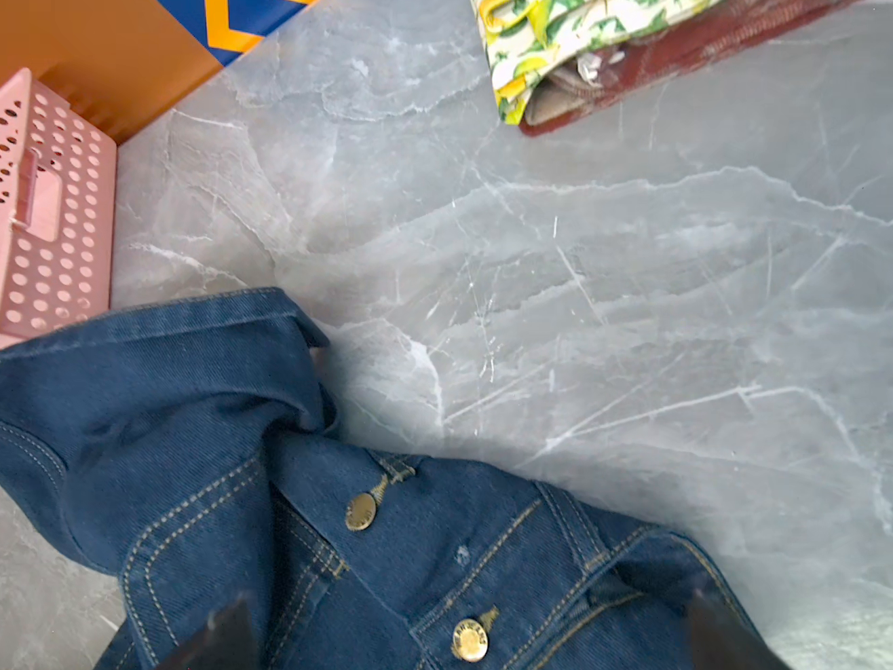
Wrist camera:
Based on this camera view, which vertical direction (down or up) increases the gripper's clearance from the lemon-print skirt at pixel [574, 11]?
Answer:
down
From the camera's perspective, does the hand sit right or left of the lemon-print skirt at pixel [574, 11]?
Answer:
left
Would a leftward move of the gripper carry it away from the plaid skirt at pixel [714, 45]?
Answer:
yes
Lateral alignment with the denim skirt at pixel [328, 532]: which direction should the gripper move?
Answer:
left
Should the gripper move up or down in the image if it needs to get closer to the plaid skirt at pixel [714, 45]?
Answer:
up
